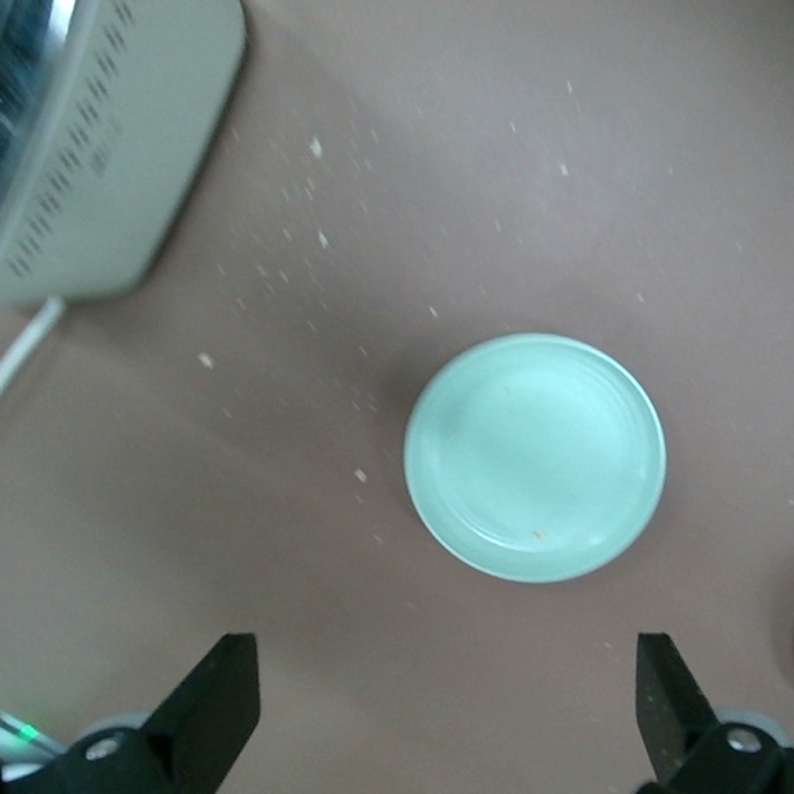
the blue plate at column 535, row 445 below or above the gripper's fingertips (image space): Above
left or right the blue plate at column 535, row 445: Right
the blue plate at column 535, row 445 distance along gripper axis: 0.344 meters
